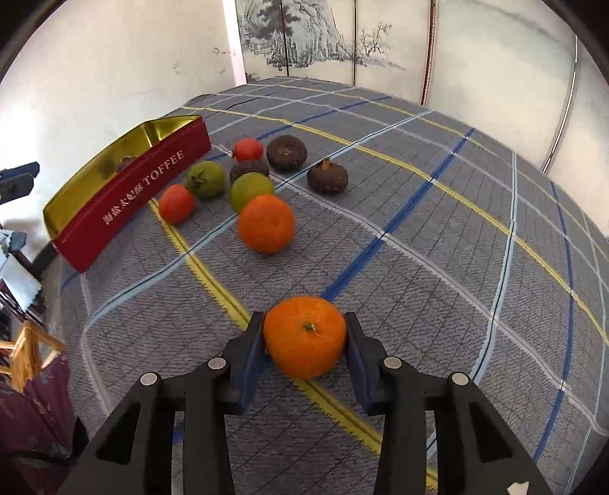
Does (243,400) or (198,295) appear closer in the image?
(243,400)

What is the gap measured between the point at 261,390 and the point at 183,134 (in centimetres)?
26.9

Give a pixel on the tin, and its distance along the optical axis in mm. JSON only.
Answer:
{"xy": [125, 202], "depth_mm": 185}

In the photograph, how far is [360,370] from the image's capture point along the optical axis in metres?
0.077

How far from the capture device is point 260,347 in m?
0.097

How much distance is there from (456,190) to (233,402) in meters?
0.258

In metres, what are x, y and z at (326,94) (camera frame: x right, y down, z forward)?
(0.051, -0.362, 0.422)

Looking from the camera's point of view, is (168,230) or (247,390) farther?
(168,230)

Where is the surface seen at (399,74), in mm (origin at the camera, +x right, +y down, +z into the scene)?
(379, -723, 647)

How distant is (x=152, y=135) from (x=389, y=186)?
38.9 centimetres

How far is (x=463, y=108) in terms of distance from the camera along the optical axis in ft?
1.708

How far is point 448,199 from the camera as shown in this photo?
191mm

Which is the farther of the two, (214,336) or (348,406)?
(214,336)

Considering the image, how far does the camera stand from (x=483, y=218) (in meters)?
0.176

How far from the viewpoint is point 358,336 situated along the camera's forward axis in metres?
0.095

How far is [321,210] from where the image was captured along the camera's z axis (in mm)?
184

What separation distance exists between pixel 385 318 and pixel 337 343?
0.046m

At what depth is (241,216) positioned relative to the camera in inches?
5.61
